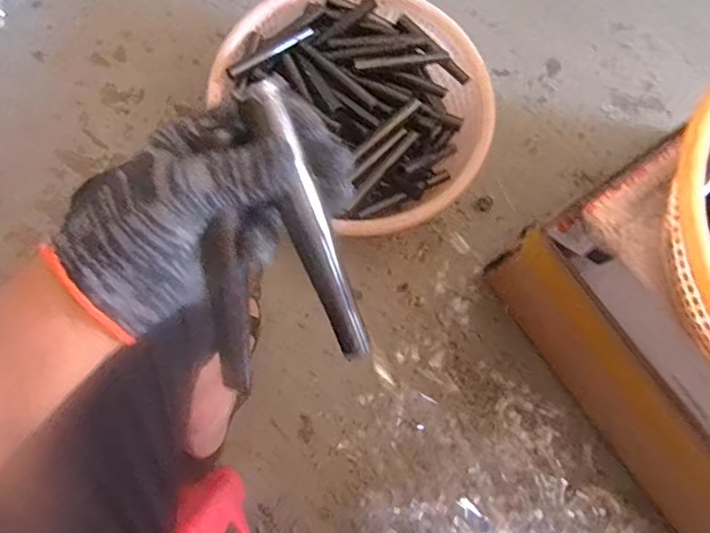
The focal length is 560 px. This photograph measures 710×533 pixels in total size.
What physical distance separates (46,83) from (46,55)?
54 mm

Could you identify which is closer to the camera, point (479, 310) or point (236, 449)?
point (236, 449)

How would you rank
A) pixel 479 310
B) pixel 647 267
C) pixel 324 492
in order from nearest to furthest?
pixel 647 267 → pixel 324 492 → pixel 479 310

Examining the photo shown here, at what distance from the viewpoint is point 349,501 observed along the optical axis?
30.86 inches

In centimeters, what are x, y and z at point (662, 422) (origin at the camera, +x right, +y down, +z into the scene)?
(36.5, 18.4, 73.2)

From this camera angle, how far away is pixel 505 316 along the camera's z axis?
2.859 ft

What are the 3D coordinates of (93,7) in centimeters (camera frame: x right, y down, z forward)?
(-46.0, -45.4, 91.7)

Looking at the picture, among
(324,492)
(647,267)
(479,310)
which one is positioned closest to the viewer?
(647,267)

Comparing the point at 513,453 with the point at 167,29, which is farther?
the point at 167,29

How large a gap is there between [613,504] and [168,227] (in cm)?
79.2

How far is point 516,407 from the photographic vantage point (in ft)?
2.702

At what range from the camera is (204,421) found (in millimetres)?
662

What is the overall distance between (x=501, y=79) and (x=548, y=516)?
0.675m

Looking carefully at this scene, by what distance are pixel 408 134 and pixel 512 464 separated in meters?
0.466

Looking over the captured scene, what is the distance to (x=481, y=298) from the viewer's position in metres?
0.876

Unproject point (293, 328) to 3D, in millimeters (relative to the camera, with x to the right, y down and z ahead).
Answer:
(-92, 88, 821)

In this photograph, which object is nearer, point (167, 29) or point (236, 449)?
point (236, 449)

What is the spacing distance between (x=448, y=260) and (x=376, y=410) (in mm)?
246

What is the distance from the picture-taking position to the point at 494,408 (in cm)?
82.5

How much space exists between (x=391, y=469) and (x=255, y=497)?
18.7 cm

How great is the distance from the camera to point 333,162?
276 millimetres

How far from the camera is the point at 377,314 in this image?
34.08 inches

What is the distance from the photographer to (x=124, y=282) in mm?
258
